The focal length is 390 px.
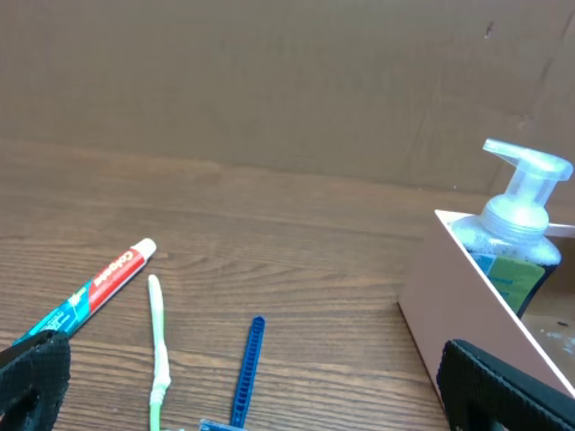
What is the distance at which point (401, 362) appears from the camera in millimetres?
322

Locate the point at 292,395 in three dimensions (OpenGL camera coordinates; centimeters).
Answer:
(0.3, -12.8, -27.7)

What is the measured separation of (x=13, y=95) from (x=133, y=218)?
1.040 feet

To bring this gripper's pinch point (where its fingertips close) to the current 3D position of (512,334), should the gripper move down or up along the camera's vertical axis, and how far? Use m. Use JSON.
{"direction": "down", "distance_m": 0.033}

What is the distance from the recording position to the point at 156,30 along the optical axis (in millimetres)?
511

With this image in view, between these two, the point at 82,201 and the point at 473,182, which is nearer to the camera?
the point at 82,201

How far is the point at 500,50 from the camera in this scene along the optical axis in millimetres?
547

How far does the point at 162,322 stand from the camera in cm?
30.7

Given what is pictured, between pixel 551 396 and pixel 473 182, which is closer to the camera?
pixel 551 396

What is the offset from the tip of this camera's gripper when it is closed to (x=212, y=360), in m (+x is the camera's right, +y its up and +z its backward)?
(-0.047, -0.076, -0.195)

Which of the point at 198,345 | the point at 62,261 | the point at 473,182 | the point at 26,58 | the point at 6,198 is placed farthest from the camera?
the point at 473,182

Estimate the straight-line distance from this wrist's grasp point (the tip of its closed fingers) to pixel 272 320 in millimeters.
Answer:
249

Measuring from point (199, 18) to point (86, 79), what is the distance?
18.9 centimetres

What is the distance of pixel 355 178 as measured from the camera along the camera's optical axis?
2.088 feet

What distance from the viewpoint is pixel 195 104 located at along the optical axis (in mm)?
565

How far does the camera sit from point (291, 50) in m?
0.533

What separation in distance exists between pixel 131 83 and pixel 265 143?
21.5 cm

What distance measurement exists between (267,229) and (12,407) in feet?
1.292

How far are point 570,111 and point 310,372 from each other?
1.835ft

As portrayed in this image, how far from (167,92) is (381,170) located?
1.146 ft

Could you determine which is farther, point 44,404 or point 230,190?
point 230,190

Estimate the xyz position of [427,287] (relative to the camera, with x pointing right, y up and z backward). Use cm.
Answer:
(11.4, -6.0, -33.0)

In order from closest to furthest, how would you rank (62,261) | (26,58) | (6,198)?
(62,261) → (6,198) → (26,58)

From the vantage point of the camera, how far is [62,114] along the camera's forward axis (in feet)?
1.851

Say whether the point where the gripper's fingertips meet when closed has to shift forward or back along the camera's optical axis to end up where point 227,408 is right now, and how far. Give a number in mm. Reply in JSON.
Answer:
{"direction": "forward", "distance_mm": 163}

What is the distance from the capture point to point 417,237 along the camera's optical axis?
0.501 metres

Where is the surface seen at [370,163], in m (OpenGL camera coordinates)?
(0.129, 0.082, -0.624)
